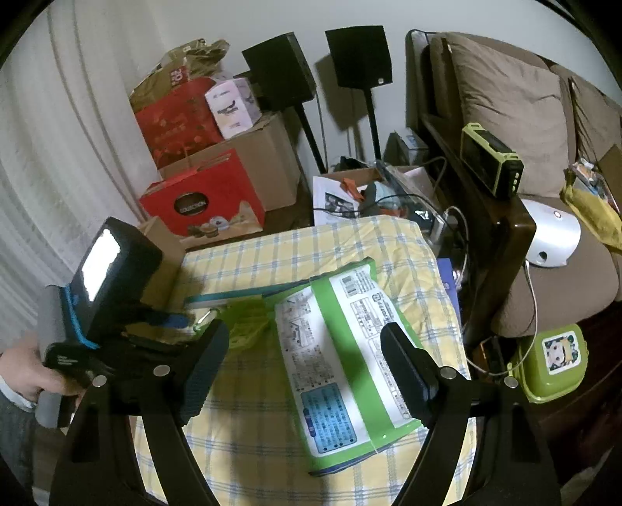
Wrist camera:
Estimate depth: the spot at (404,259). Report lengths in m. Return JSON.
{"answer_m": 0.268}
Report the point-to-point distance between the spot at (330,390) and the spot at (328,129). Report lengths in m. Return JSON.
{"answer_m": 0.963}
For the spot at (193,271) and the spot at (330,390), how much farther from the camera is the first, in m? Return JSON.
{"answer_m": 0.180}
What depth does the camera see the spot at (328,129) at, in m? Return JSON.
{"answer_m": 0.890}
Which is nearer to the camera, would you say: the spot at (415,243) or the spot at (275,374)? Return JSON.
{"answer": "spot at (275,374)"}
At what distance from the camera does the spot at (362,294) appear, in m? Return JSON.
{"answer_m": 0.238}
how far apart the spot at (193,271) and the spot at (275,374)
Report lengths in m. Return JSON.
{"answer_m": 0.230}
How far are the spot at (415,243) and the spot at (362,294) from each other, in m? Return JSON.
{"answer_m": 0.114}
